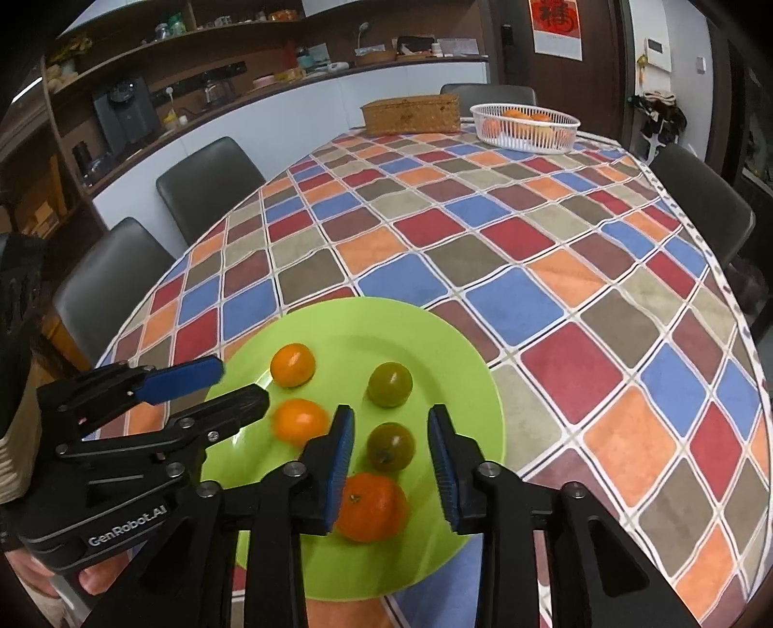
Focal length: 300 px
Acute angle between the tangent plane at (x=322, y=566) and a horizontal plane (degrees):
18
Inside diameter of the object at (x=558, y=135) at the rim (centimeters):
25
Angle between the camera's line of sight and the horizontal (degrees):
46
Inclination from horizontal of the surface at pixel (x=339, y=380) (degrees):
4
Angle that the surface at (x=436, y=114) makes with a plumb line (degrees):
7
